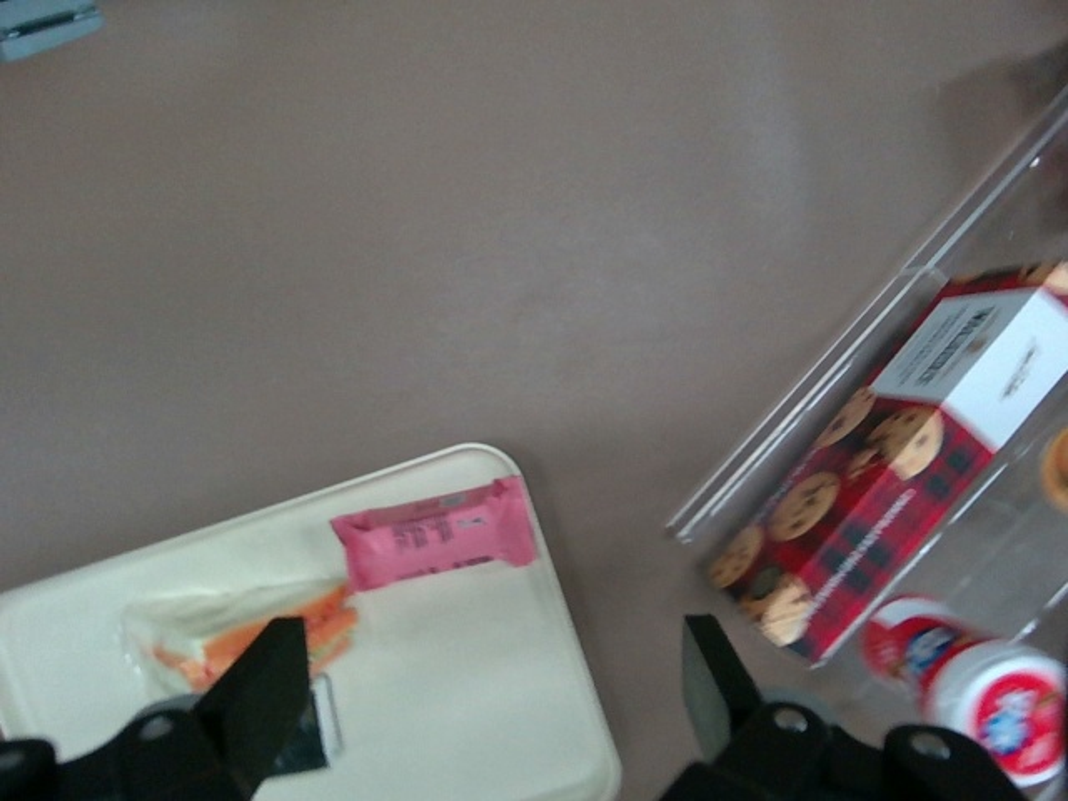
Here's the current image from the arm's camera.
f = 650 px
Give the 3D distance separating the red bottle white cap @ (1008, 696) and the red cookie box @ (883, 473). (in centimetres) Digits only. 10.6
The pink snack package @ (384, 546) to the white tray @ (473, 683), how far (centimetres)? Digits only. 12.1
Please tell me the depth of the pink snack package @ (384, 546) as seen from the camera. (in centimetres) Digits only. 39.7
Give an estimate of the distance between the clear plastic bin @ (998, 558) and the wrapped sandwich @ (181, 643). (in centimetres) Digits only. 53.5
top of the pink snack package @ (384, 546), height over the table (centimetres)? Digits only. 3.9
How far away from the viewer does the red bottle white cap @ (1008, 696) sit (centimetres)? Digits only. 26.5
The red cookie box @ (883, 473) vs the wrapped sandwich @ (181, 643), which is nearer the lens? red cookie box
